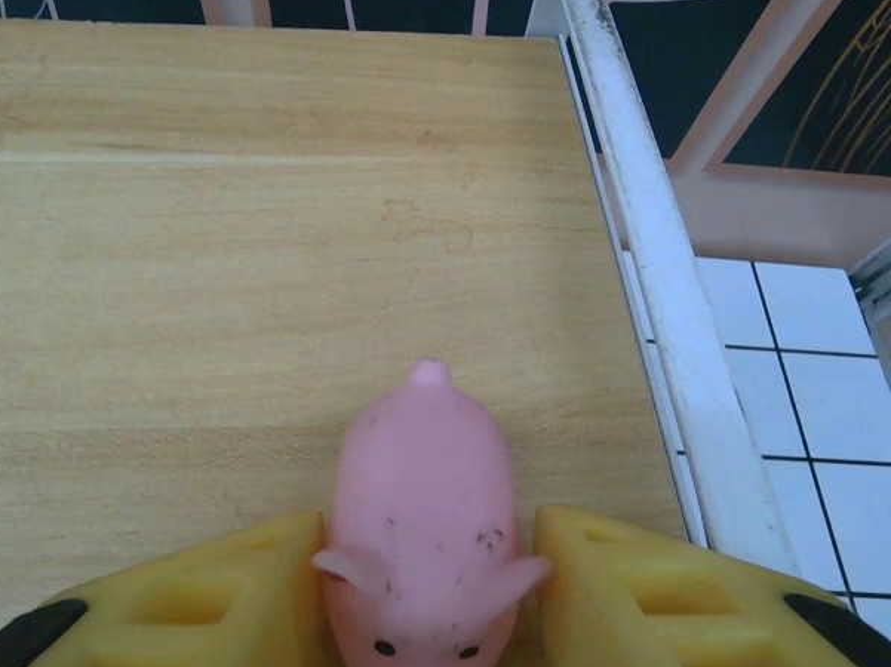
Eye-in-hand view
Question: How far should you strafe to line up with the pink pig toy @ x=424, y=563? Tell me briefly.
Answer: About 1 millimeter left.

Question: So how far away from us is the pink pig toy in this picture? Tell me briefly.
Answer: Around 71 millimeters.

